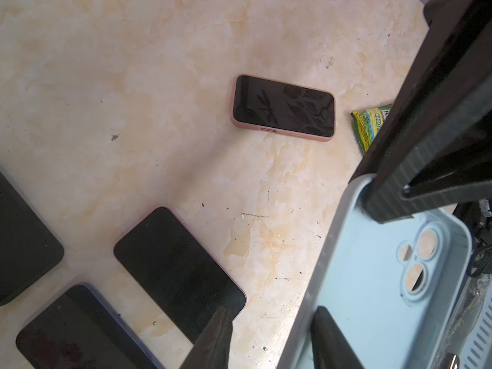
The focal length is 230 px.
what's the side-to-side gap from the fingers to the light blue phone case seen at x=372, y=280
In meters, please.
My estimate is 0.049 m right.
Question for the scene: gripper goes 0.4 m ahead in its facing direction — is the pink case seen at x=283, y=107 still beyond it? Return a boolean.
False
Need to align with the pink case seen at x=283, y=107: what's my horizontal and vertical correction in meters?
Shift 0.025 m right and 0.046 m up.
Looking through the gripper camera, what's the vertical distance between the gripper's aim line and the light blue phone case seen at x=372, y=280 in meters?
Around 0.006 m up, I think.
i need the depth for the light blue phone case seen at x=372, y=280
In meters, please.
Around 0.106 m.
